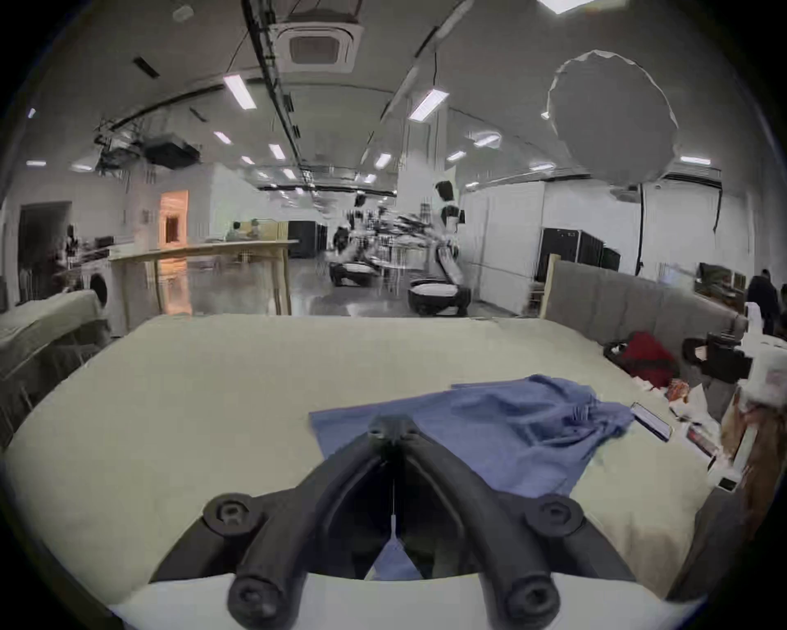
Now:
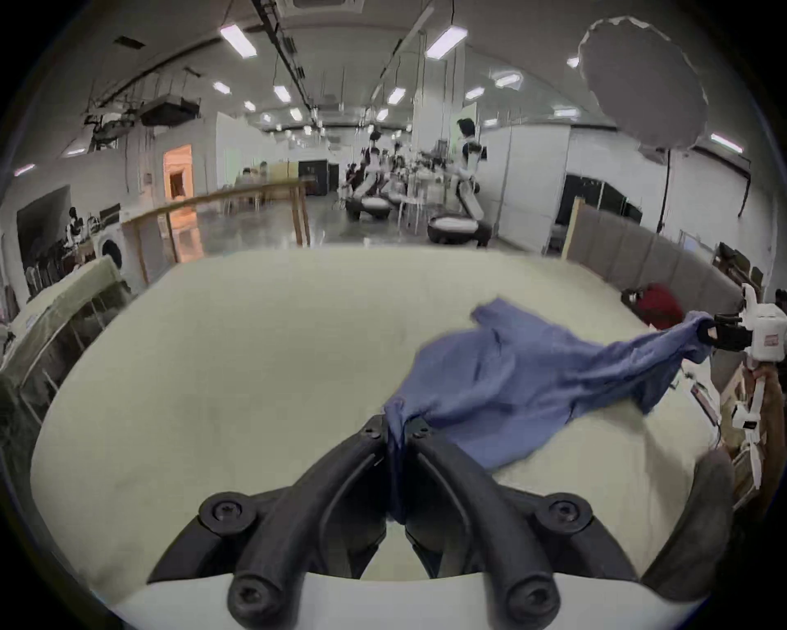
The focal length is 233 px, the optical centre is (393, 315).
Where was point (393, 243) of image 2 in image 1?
[374, 308]
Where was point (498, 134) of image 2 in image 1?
[476, 195]
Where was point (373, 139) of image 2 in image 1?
[357, 204]
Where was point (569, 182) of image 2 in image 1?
[546, 236]
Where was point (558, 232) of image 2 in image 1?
[538, 289]
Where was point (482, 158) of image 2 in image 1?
[460, 221]
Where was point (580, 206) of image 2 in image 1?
[555, 262]
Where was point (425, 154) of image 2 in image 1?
[404, 219]
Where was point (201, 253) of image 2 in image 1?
[188, 302]
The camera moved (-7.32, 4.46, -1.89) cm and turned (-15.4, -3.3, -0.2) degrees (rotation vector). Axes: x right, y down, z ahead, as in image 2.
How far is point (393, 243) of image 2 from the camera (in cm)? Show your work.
In image 1: (374, 308)
Lens distortion: small
With the camera's turn undone = (374, 308) rotated by (15.4, 3.3, 0.2) degrees = (387, 243)
Parallax in x = 387 - 393 = -6 px, too small to triangulate
Depth by eye: about 257.9 cm
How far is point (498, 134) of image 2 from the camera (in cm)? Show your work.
In image 1: (476, 195)
Lens distortion: too large to triangulate
Depth by eye: about 259.0 cm
